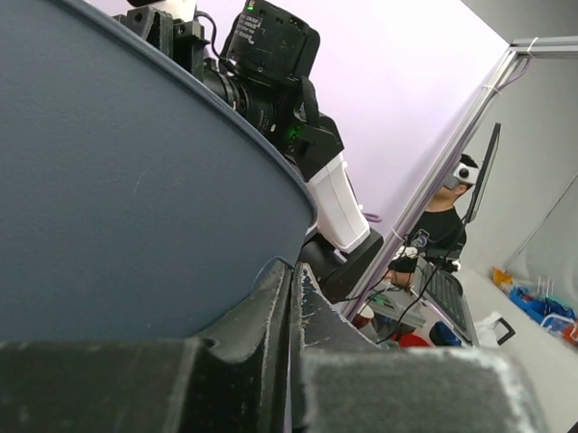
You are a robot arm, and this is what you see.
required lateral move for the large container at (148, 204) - Left.
